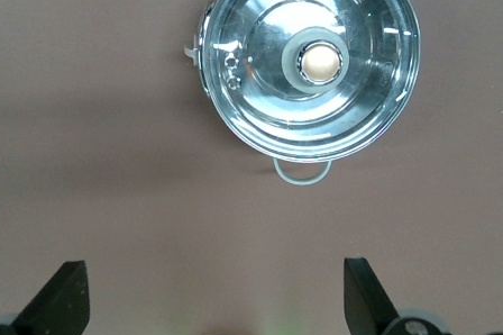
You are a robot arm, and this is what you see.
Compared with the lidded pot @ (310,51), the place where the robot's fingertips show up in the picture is lower.
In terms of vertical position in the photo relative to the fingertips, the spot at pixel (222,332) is further down.
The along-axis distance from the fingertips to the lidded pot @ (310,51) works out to 10.8 in.
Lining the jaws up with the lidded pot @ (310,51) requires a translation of 3.0 in right and 3.3 in up.
